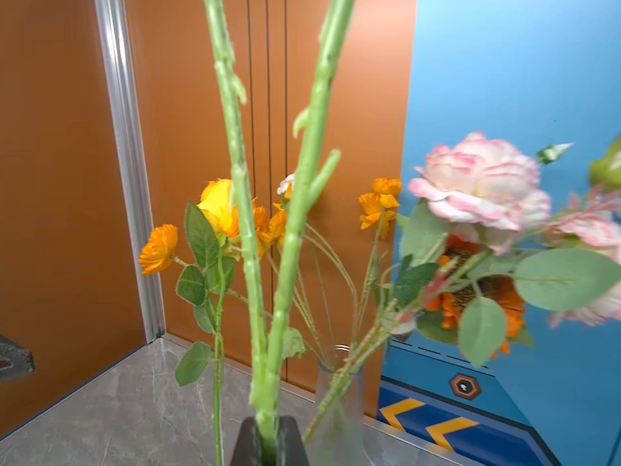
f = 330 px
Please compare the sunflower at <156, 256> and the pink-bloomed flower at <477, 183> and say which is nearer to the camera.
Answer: the pink-bloomed flower
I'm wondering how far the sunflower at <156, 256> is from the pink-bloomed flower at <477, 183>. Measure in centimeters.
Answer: around 30.8 cm
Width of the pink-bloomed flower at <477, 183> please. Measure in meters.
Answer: around 0.067 m
